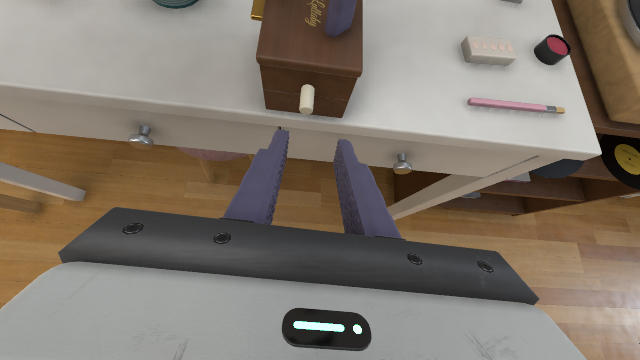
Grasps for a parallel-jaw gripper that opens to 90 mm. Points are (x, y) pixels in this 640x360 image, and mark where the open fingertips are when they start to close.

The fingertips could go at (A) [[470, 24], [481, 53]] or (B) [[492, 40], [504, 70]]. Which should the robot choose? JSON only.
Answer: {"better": "B", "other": "finger_hits_object"}

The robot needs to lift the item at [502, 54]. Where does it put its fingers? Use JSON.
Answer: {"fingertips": [[459, 57], [516, 61]]}

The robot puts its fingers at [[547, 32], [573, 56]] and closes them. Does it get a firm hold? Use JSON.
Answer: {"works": false, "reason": "misses"}

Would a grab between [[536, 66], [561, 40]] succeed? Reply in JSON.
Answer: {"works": true}

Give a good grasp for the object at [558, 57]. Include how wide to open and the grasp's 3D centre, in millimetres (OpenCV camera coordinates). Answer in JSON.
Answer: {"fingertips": [[533, 38], [565, 67]], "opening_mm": 62, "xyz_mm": [342, -190, 366]}

